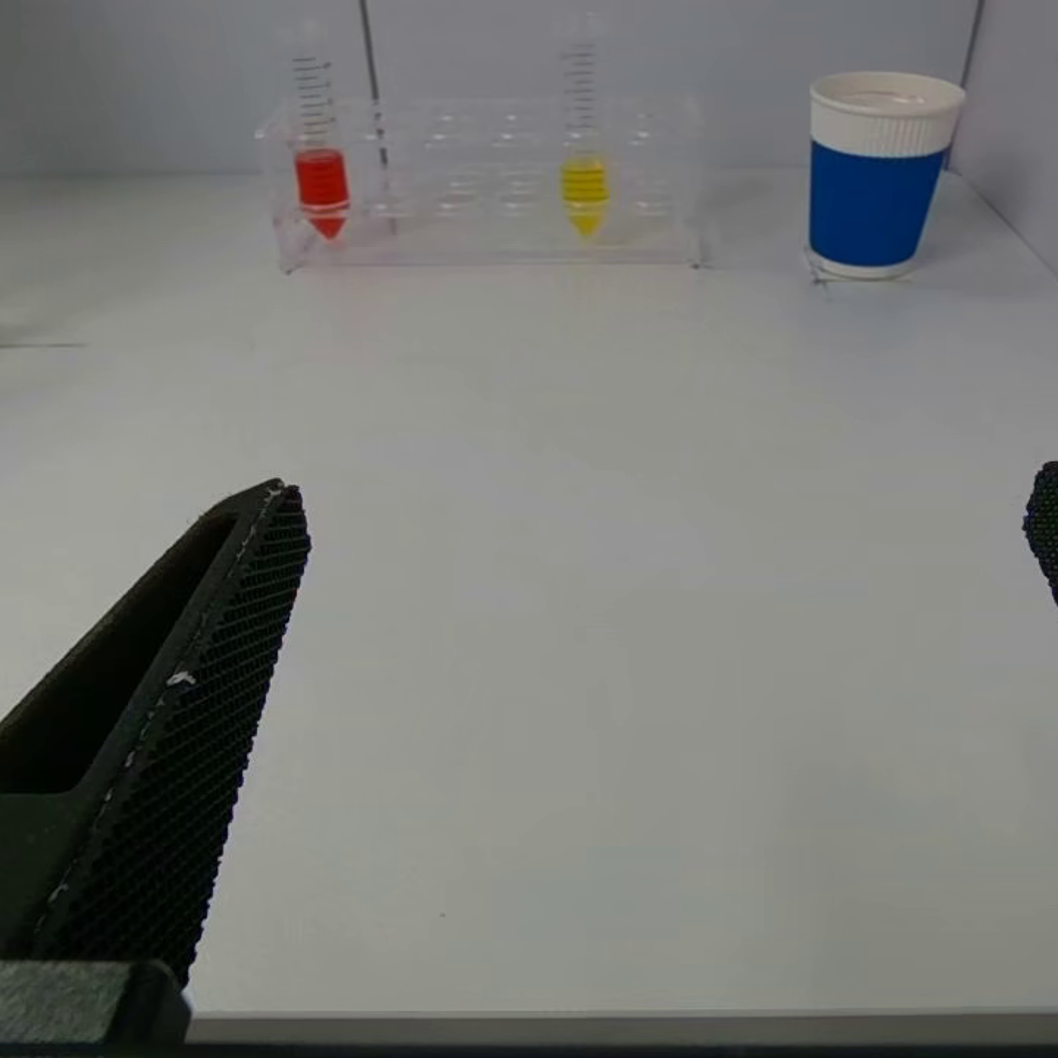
- How wide is the blue paper cup, so I know how far to open the claw in centimetres? Round it. Don't use digits.
- Six centimetres.
- In the real world, how long is the blue paper cup in centimetres? Round it. Don't use digits.
- Eleven centimetres.
